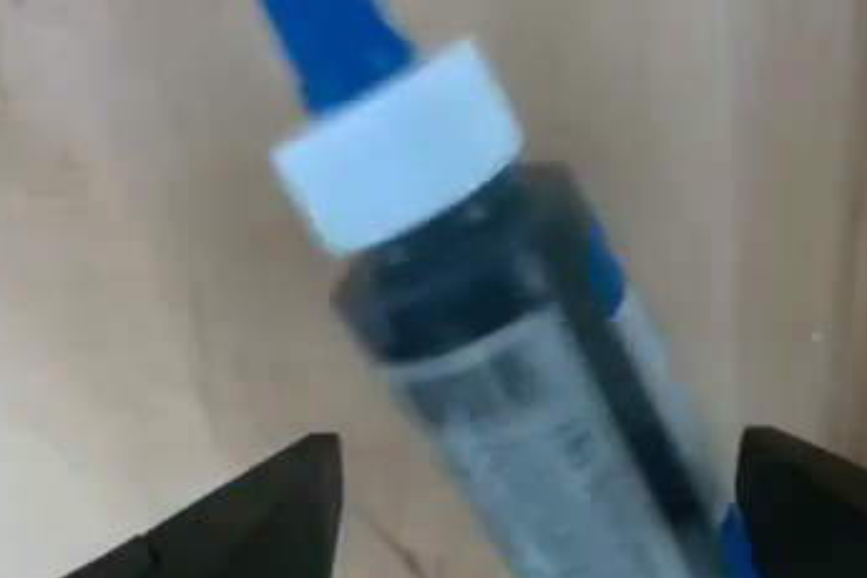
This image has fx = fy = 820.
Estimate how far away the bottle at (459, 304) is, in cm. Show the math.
Real size ≈ 3.0 cm
Edge pixels: (374, 361), (590, 219)
Size in pixels = √((590 - 374)² + (361 - 219)²) = 258 px
Distance = focal length × real size / size in pixels = 820 × 3.0 / 258 = 9.5 cm
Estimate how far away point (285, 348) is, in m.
0.129
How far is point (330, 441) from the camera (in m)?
0.103
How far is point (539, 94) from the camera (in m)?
0.112
